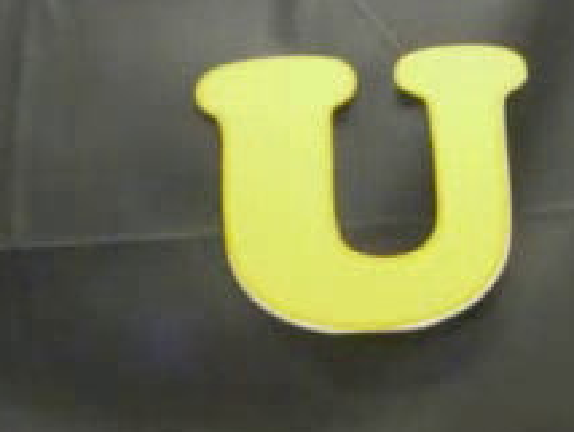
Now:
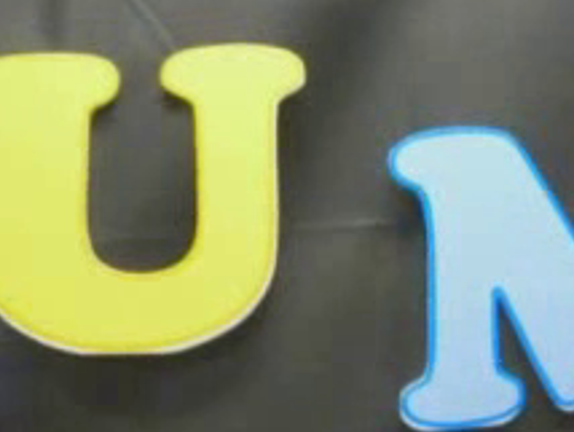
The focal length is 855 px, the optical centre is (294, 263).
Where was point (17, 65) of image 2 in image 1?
[259, 68]
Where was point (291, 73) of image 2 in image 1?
[513, 71]
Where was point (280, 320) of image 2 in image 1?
[511, 297]
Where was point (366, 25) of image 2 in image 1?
[573, 24]
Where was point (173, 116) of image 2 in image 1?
[408, 113]
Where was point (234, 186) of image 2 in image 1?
[469, 176]
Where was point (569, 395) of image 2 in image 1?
out of view
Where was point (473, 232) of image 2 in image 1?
out of view
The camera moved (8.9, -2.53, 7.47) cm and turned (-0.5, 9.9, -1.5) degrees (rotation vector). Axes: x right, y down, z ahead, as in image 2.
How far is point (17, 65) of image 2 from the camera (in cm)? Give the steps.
Match in image 1: (259, 68)
Lens distortion: too large to triangulate
Depth ≈ 81.2 cm
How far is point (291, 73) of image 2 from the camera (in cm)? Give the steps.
Match in image 1: (513, 71)
Lens distortion: too large to triangulate
Depth ≈ 80.8 cm
